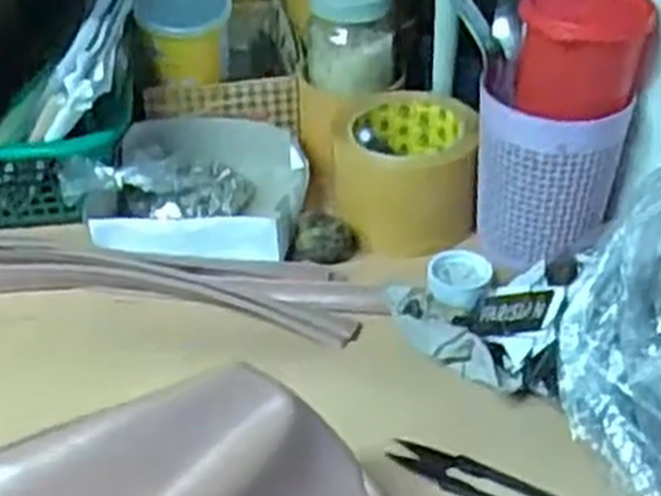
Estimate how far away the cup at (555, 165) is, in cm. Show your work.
Opposite edges: (514, 108), (514, 270)
Physical size ~ 10.5 cm
Size in the image = 270 - 108 = 162 px
Focal length ~ 980 px
Distance from the camera = focal length * physical size / size in the image = 980 * 10.5 / 162 = 63.5 cm
